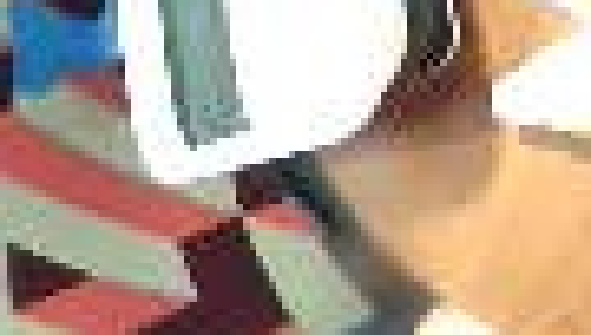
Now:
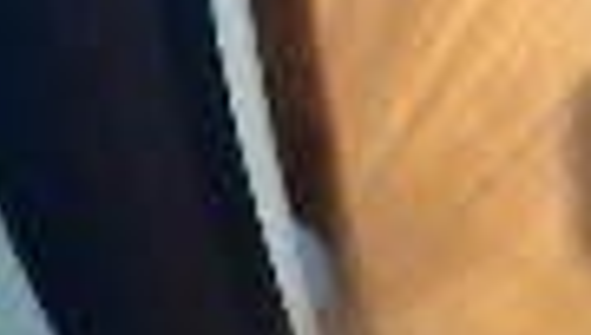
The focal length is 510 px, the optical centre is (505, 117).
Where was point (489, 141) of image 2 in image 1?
out of view
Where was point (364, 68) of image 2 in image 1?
out of view
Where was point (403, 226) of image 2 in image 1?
out of view
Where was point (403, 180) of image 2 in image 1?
out of view
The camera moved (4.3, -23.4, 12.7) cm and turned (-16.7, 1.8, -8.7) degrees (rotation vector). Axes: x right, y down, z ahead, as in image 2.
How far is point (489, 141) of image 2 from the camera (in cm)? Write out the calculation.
Same point in image 1: out of view, so can't triangulate
Depth by eye ~ 12.7 cm
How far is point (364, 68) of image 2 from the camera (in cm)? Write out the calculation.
Same point in image 1: out of view, so can't triangulate
Depth by eye ~ 14.1 cm
